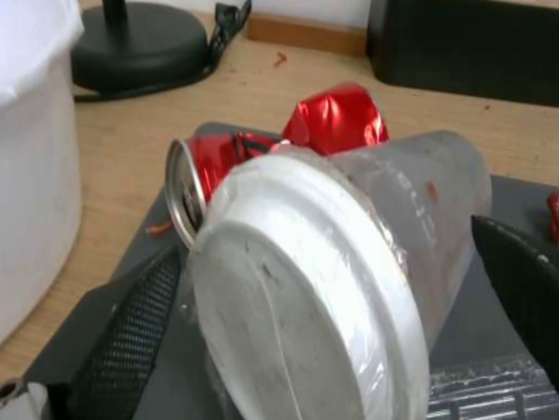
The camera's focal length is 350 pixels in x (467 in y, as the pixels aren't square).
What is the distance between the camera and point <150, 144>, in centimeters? The camera is separated from point <150, 144> by 28.6 cm.
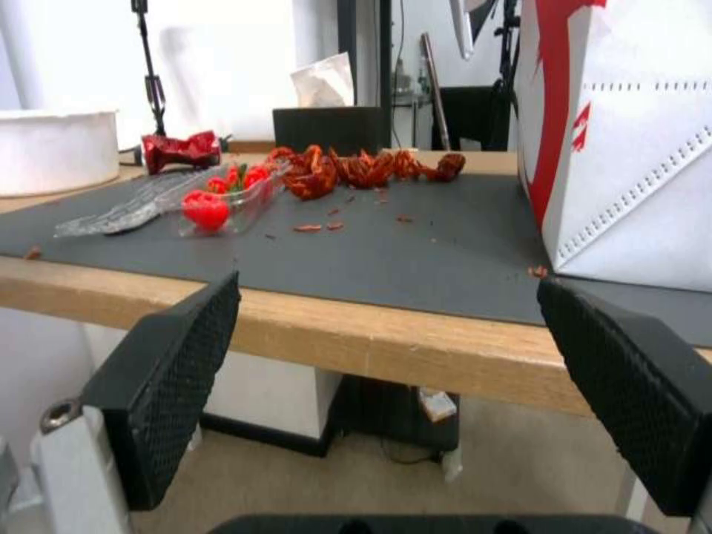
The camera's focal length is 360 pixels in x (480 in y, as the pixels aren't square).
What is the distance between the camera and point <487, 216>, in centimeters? The camera is separated from point <487, 216> by 41.0 cm.
